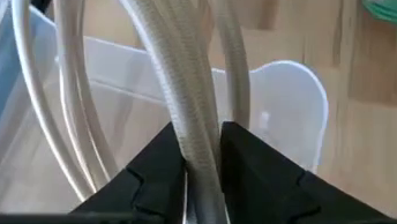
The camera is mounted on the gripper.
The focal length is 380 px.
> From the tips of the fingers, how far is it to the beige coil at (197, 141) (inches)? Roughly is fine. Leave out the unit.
1
